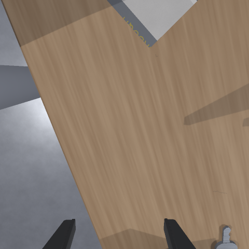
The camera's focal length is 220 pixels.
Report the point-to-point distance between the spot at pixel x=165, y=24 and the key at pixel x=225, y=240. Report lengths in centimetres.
That's roughly 22.4 centimetres.
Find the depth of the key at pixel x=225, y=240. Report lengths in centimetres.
Maybe 22.5 centimetres.
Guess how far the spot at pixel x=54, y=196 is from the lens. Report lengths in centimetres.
That's 90.2 centimetres.
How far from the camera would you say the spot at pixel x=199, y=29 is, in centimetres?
17.9 centimetres from the camera.
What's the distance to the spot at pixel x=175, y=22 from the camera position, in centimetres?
The depth is 17.8 centimetres.
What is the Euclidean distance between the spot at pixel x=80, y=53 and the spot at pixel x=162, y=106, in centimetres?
Best guess: 8.4 centimetres.
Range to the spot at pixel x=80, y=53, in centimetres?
Roughly 18.4 centimetres.
